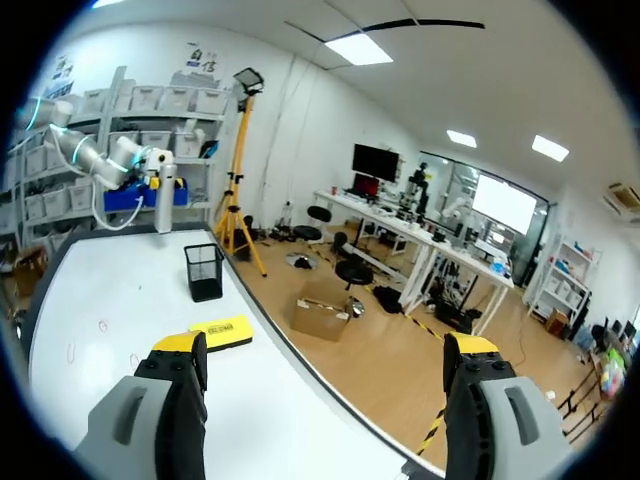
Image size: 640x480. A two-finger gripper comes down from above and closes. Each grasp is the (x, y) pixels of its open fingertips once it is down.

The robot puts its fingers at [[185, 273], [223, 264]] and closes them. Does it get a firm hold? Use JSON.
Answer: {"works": true}

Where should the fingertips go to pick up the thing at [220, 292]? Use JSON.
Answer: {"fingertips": [[184, 271], [224, 266]]}

